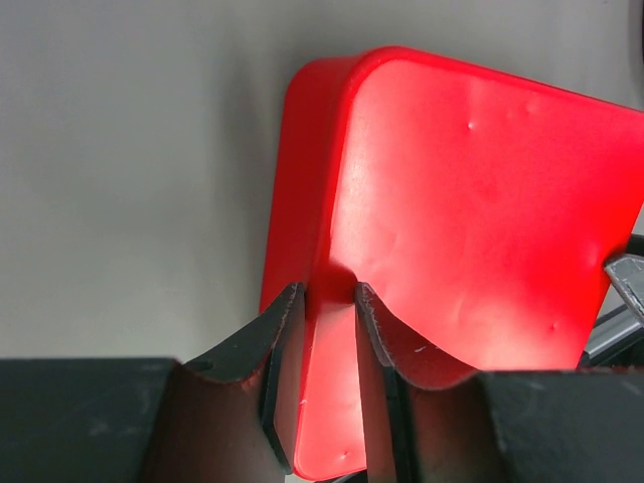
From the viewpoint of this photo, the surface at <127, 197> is 0.160 m away.
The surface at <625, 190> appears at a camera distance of 0.192 m.
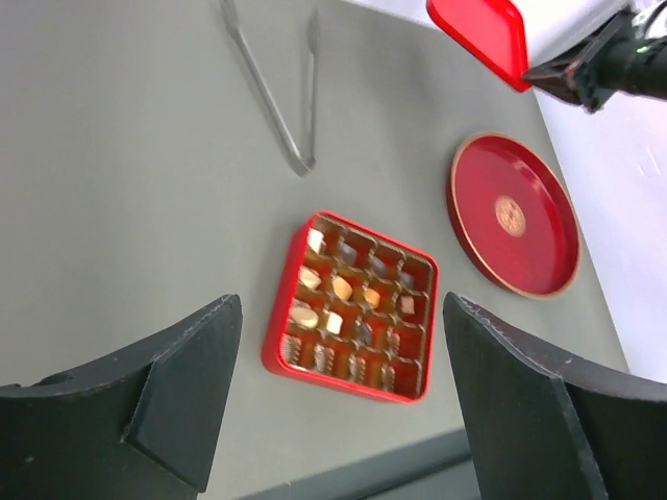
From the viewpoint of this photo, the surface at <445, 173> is 0.668 m away.
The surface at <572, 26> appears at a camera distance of 0.846 m.
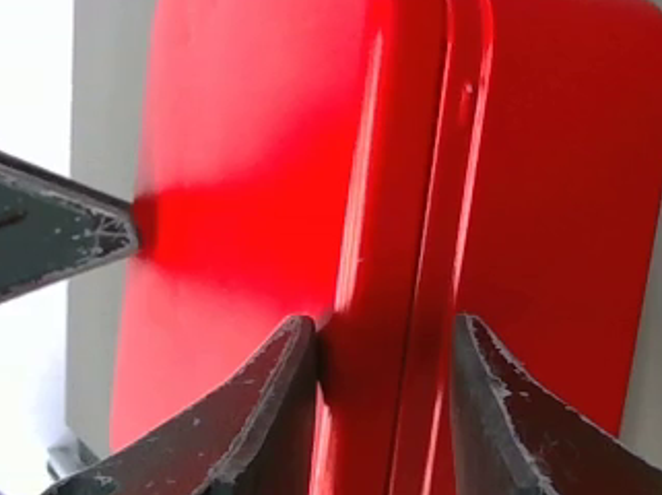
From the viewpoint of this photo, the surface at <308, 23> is 0.162 m away.
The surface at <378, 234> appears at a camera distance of 0.138 m.
